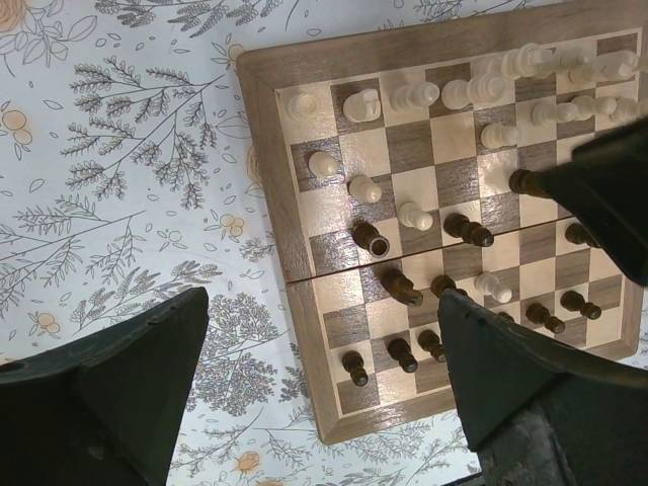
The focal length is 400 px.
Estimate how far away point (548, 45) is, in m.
0.26
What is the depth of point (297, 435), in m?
0.33
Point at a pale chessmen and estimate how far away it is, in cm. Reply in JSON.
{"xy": [475, 91], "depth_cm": 21.6}
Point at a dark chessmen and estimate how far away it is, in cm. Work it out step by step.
Position in the image: (405, 354)
Endpoints: (391, 340), (416, 368)
Apparent span = sqrt((416 - 391)^2 + (368 - 340)^2) = 38 px
Physical span ≈ 2.8 cm
Depth = focal length * physical span / apparent span = 400 * 2.8 / 38 = 29.5 cm
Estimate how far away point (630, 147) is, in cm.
15.0
